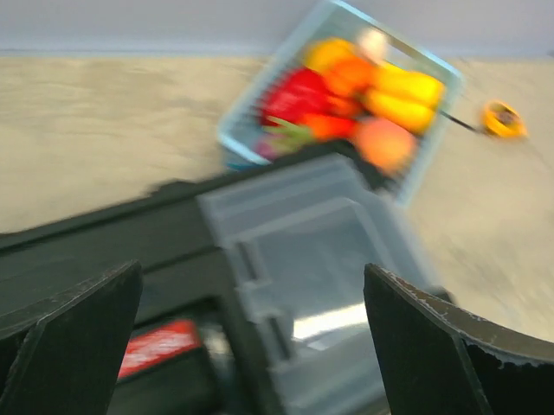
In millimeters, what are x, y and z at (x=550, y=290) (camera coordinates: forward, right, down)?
(503, 368, 112)

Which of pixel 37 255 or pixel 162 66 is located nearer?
pixel 37 255

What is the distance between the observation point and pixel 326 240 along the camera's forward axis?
0.758 ft

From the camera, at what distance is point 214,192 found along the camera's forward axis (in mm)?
228

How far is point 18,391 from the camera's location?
7.5 centimetres

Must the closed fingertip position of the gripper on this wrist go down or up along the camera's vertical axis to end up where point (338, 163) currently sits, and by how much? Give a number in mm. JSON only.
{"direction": "up", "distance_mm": 55}

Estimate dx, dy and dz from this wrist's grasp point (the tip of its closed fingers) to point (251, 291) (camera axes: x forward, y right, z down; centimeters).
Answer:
(6.2, -0.4, 2.2)

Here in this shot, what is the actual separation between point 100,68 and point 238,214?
15.31 inches

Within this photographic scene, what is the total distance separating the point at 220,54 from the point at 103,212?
40.8cm

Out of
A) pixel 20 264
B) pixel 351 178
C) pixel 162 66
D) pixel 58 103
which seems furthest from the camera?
pixel 162 66

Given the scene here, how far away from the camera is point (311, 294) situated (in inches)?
8.50

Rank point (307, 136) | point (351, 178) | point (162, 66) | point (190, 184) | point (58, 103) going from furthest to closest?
point (162, 66)
point (58, 103)
point (307, 136)
point (351, 178)
point (190, 184)

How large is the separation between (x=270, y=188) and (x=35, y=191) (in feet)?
1.033

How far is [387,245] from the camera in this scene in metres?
0.238

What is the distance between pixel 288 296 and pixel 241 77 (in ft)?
1.330

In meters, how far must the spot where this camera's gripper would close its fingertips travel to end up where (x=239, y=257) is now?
0.069

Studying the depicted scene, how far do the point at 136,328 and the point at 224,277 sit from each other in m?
0.053

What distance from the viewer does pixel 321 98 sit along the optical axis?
0.470 metres

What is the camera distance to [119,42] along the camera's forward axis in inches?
19.94

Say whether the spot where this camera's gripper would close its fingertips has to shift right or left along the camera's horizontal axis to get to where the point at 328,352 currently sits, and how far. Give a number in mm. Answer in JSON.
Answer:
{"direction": "right", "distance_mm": 38}

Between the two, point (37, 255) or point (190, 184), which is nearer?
point (37, 255)

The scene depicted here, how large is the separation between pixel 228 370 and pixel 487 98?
2.095 ft

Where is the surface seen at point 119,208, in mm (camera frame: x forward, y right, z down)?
(210, -89, 1)

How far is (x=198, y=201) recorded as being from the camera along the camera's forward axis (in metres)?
0.223

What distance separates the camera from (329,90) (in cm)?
47.8

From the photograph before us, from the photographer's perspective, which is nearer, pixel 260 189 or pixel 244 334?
pixel 244 334

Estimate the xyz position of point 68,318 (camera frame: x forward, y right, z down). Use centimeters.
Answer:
(9.3, -5.3, 2.8)
